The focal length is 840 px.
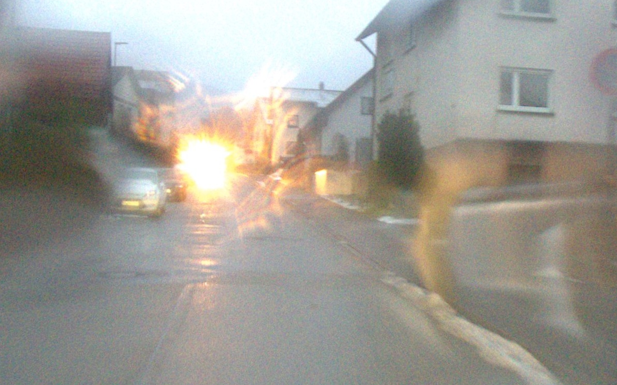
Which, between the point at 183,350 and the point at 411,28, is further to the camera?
the point at 411,28

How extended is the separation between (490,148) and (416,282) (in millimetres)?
15136

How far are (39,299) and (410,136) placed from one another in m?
17.7

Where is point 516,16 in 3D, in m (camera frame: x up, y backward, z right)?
(5.42, -26.61, 6.72)

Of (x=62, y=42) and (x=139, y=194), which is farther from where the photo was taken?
(x=62, y=42)

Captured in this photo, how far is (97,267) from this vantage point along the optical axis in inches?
540

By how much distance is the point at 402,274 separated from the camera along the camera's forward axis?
12966 mm

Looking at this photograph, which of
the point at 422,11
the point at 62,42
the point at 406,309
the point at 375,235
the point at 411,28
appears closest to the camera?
the point at 406,309

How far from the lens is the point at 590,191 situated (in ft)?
88.0

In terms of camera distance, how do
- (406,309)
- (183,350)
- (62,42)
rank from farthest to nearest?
(62,42) > (406,309) > (183,350)

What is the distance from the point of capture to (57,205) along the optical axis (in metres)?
28.2

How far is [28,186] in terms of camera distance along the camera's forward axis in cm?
2228

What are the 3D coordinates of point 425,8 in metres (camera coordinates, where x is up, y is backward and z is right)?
(6.46, -30.46, 4.31)

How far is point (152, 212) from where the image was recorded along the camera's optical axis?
26.6m

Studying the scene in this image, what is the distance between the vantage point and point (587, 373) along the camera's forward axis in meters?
6.38

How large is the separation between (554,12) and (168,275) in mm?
18553

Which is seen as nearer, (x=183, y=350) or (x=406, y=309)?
(x=183, y=350)

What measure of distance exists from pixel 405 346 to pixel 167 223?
19395 mm

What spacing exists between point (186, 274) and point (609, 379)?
26.4 feet

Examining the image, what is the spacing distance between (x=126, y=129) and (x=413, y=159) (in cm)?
4011

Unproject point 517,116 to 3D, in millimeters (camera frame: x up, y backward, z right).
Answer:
(2319, -26505, 6709)

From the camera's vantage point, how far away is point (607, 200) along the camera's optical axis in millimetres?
26887

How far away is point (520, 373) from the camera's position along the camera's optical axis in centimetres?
671
